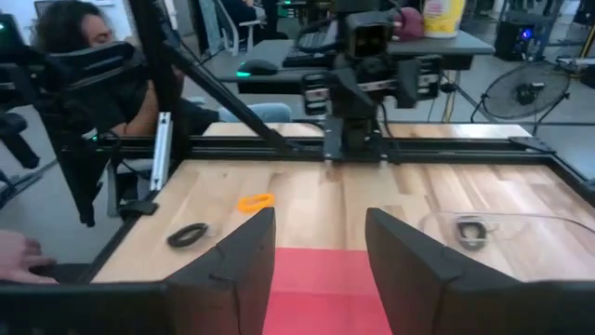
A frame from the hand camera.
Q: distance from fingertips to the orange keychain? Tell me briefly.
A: The orange keychain sits 39.9 cm from the gripper's fingertips.
